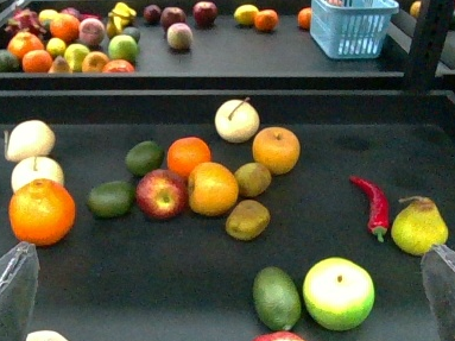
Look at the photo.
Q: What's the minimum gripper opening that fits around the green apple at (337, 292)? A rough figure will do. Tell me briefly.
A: The green apple at (337, 292) has a width of 8 cm.
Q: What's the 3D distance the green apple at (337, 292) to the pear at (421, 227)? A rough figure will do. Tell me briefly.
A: The distance separating the green apple at (337, 292) and the pear at (421, 227) is roughly 20 cm.
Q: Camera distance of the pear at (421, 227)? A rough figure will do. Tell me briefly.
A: The z-distance from the camera to the pear at (421, 227) is 67 cm.
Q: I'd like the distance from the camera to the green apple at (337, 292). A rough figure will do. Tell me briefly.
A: The distance from the camera to the green apple at (337, 292) is 56 cm.
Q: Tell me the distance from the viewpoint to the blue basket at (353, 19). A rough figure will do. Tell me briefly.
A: Relative to the camera, the blue basket at (353, 19) sits at a depth of 137 cm.
